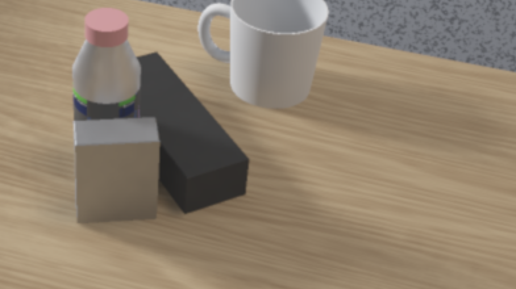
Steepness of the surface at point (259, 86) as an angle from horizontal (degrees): 86
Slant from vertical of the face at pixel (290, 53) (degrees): 4
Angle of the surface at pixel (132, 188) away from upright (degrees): 0
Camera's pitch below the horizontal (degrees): 39
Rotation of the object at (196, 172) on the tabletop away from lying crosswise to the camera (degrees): 59
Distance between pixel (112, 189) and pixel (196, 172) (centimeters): 6.1
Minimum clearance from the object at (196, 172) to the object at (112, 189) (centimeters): 1.1
